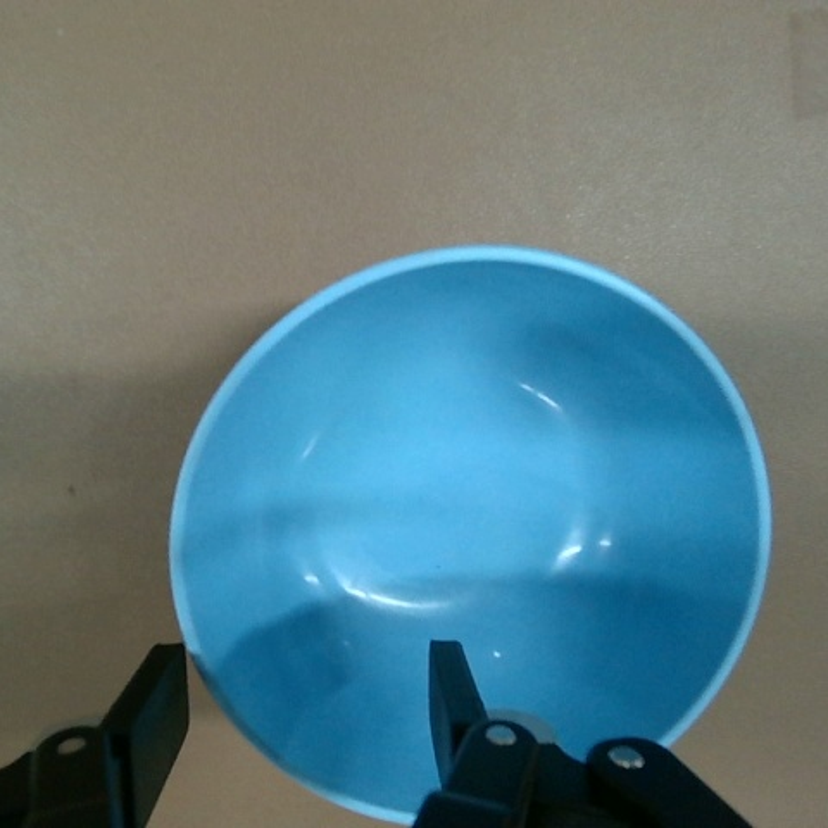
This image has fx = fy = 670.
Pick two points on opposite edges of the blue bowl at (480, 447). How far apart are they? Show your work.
True size ~ 13.2 cm
Opposite edges: (177, 606), (754, 435)
Size in the image = sqrt((754 - 177)**2 + (606 - 435)**2) = 602 px
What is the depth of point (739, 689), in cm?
21.8
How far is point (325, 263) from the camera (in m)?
0.192
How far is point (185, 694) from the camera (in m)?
0.159
